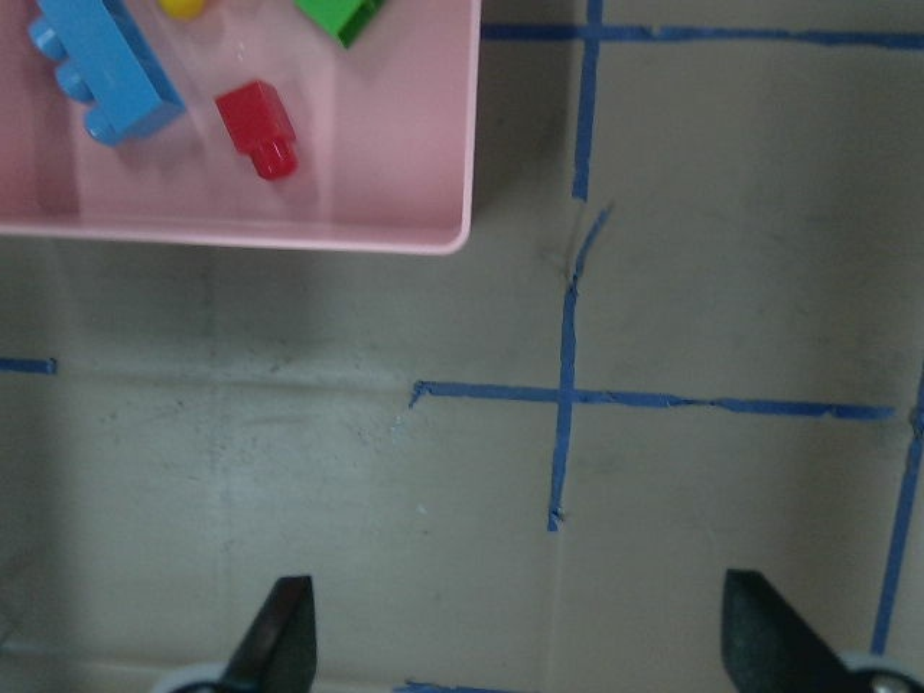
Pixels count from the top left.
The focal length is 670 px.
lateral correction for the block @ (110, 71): left
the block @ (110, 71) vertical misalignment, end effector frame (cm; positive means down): -19.9
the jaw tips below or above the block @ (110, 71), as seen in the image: below
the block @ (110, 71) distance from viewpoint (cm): 41.5
